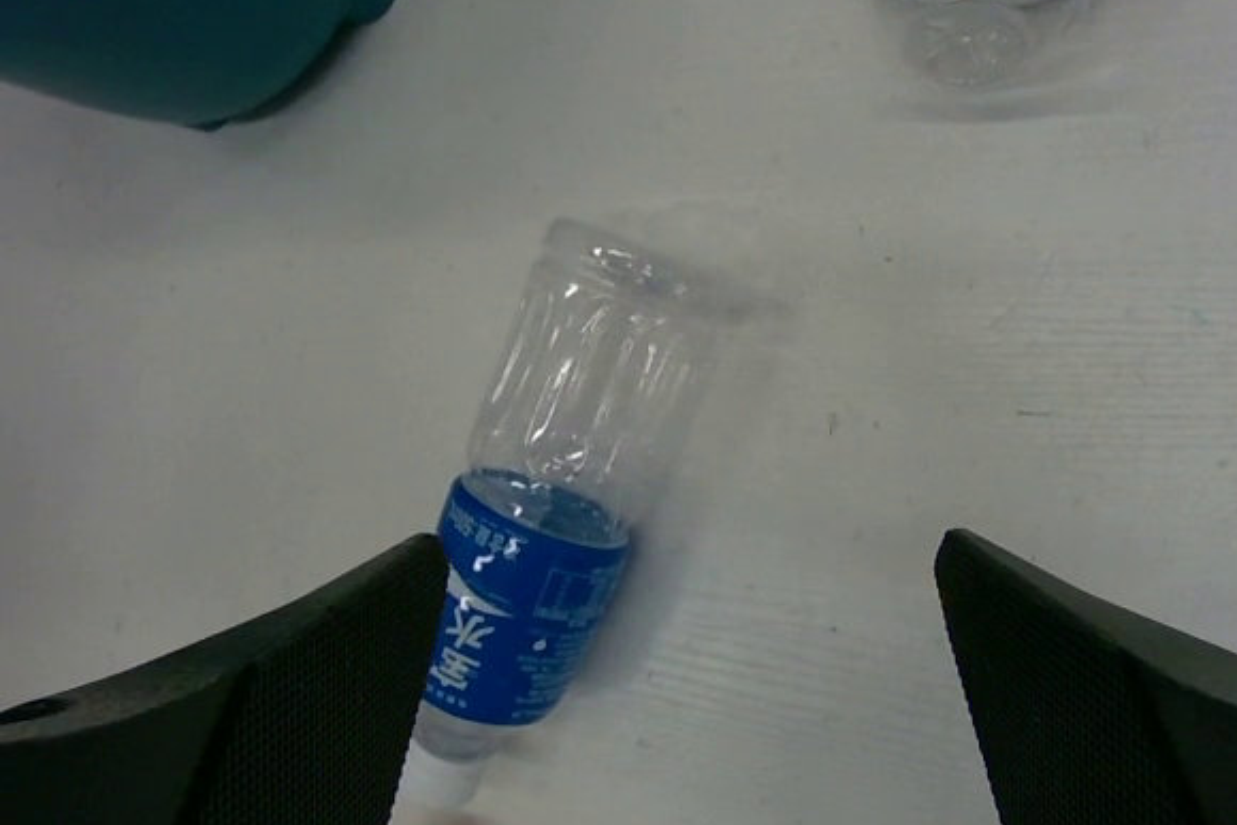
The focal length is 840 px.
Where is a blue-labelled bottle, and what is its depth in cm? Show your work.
Pixel: (593, 391)
Endpoints: (440, 803), (646, 251)
Span in the image = √((646 − 440)² + (803 − 251)²) = 589 px
True span ≈ 21.6 cm
Distance from the camera = focal length × true span / span in the image = 840 × 21.6 / 589 = 30.8 cm
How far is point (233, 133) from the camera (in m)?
0.41
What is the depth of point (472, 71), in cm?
35.1
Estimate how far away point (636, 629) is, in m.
0.31
